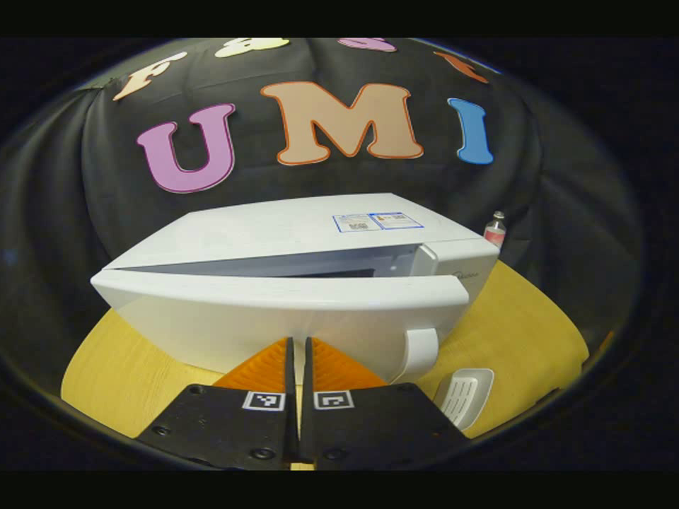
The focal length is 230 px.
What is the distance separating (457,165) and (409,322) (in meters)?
0.598

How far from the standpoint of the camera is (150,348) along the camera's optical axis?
300 mm

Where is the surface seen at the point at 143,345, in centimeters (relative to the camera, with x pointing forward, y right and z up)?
(30.1, -40.2, -22.3)

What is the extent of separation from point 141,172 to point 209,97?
315 millimetres

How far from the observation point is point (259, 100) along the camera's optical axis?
37.4 centimetres

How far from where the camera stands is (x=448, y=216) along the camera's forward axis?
609mm

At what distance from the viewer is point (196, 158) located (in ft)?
1.389

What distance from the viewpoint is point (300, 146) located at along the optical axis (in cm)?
44.4

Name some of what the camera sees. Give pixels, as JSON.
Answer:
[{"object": "white microwave", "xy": [287, 234]}, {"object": "small white tray", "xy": [467, 396]}, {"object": "door handle", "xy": [420, 351]}]

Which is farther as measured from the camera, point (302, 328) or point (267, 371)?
point (302, 328)

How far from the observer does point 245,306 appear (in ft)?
0.394

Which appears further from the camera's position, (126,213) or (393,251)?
(126,213)

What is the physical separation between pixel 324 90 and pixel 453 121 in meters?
0.349

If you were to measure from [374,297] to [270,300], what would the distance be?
5.8cm

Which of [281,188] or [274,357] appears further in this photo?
[281,188]

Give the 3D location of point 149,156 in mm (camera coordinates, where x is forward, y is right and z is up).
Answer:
(393, -497, 316)

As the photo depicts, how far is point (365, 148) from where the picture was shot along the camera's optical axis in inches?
18.69

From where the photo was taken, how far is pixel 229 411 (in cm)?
5.4
